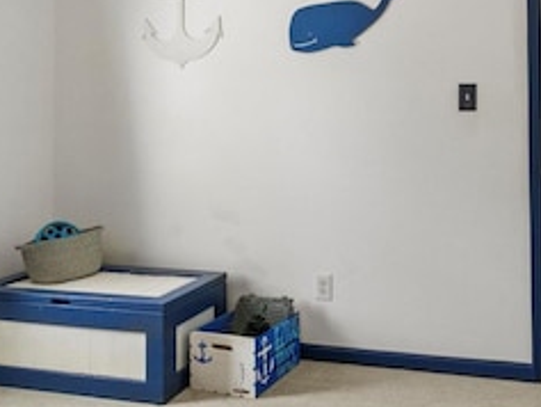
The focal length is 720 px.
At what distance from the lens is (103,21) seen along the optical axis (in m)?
3.87

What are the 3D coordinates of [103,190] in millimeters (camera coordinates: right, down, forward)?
(-882, -85, 3987)

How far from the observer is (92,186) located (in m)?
4.01

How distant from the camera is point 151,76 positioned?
12.5 ft

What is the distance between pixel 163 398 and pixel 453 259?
1.38m

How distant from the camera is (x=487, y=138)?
3.16 meters

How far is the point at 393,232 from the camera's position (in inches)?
133

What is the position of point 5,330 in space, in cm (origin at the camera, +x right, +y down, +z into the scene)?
(-116, 54, 343)

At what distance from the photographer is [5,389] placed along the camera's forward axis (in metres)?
3.40

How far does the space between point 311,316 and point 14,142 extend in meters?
1.74

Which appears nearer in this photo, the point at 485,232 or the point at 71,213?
the point at 485,232

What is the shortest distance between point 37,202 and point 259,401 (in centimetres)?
169

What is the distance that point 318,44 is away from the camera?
3403mm

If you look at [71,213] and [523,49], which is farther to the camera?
[71,213]

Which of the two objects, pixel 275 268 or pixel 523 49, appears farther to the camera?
pixel 275 268

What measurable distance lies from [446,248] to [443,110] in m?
0.63

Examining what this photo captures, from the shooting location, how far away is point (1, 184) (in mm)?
3727

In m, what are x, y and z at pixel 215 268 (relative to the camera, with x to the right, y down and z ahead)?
(-0.26, 0.31, 3.77)

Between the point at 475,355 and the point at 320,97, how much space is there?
138 centimetres

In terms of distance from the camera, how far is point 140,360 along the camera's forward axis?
10.4 ft

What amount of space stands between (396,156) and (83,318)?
60.7 inches
